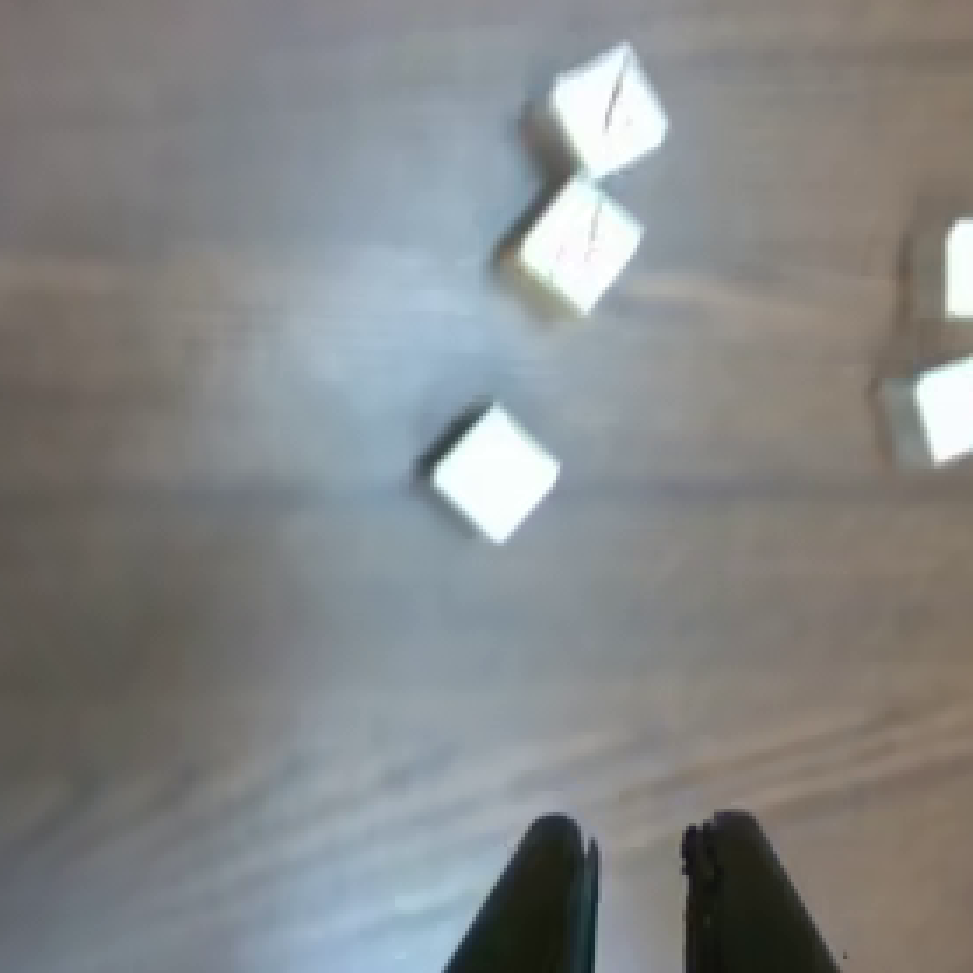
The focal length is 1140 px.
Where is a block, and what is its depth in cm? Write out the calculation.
Location: (498, 467)
Edges: (459, 511), (533, 437)
Size in the image = sqrt((533 - 459)^2 + (511 - 437)^2) = 105 px
Real size ≈ 3.3 cm
Depth = focal length * real size / size in the image = 1140 * 3.3 / 105 = 35.8 cm
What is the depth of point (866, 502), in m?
0.431
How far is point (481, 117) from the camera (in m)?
0.376
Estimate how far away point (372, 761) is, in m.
0.379
